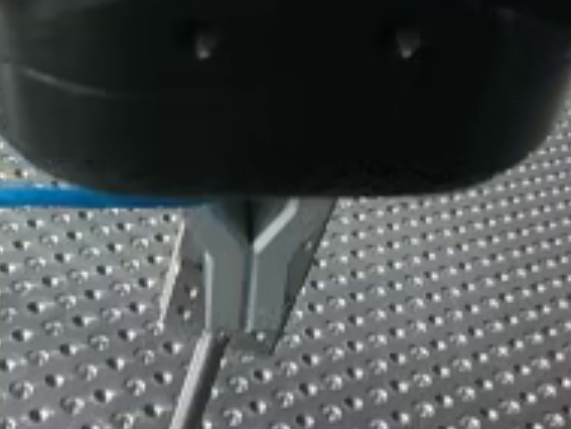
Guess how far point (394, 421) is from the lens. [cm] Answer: I'd say 38.8 centimetres.
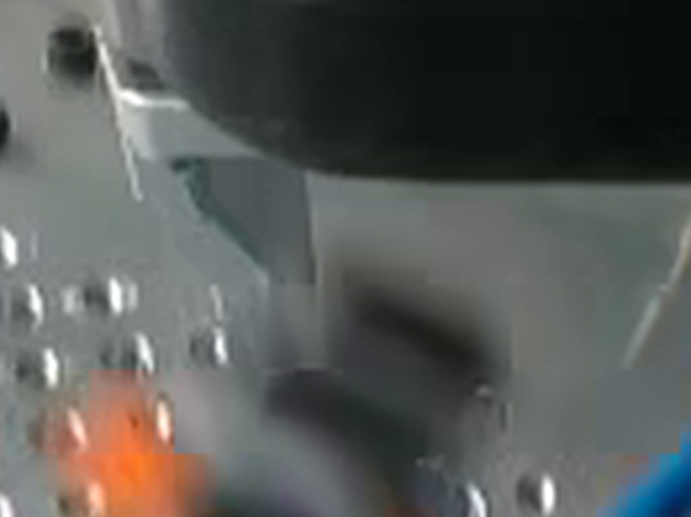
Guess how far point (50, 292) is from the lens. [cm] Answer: I'd say 27.2 centimetres.
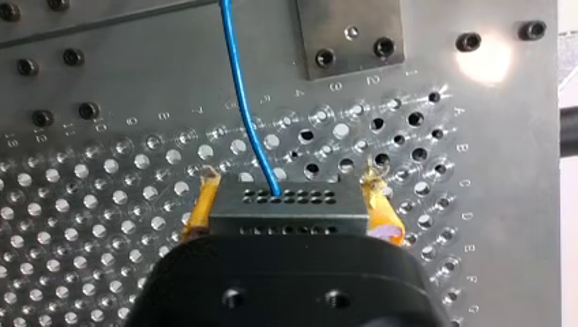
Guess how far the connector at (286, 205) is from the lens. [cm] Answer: I'd say 11.5 centimetres.
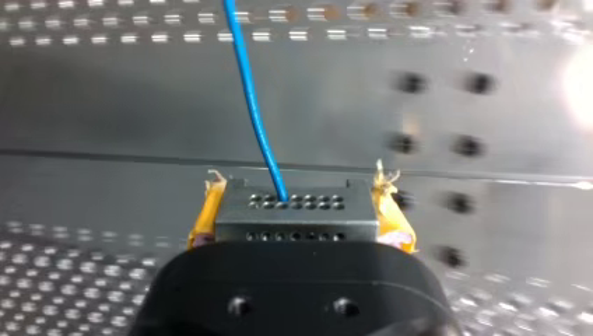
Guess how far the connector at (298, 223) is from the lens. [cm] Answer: I'd say 11.0 centimetres.
